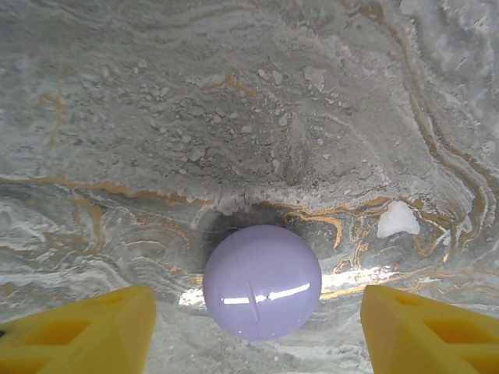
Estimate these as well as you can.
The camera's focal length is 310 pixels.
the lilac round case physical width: 49 millimetres
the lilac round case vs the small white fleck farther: the small white fleck
